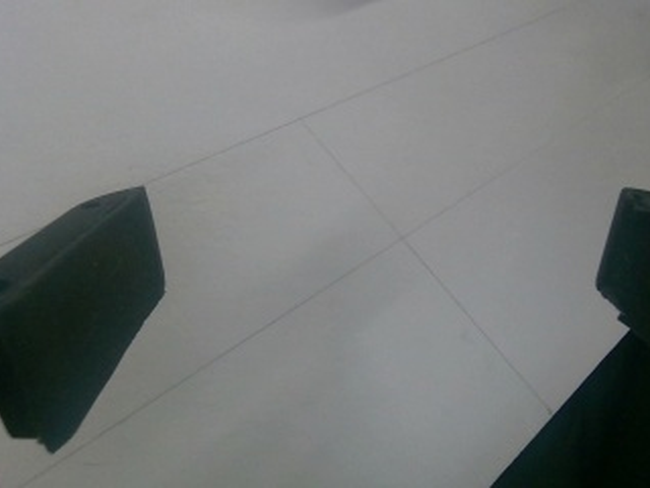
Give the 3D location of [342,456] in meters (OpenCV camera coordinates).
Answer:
(0.007, 0.085, 0.175)

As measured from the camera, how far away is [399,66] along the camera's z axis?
0.957 ft

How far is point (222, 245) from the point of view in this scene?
0.212 metres

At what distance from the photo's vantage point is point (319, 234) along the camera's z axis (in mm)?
223

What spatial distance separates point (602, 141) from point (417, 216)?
159 millimetres

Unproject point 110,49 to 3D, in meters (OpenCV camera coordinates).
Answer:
(-0.123, -0.112, 0.260)

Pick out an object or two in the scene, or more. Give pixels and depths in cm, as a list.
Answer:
- sheet (348, 204): 23.3 cm

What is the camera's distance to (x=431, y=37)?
1.023ft

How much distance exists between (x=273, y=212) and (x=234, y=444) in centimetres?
10.7

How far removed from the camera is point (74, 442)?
0.165 metres

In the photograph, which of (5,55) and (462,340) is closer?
(462,340)

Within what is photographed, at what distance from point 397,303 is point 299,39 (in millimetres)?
187

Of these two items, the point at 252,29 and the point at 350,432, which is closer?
the point at 350,432

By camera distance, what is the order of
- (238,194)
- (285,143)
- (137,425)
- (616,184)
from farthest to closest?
(616,184)
(285,143)
(238,194)
(137,425)

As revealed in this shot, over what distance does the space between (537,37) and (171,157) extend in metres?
0.289

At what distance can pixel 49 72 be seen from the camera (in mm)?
246

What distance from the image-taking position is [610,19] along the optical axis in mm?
363

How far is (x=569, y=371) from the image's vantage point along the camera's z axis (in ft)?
0.678
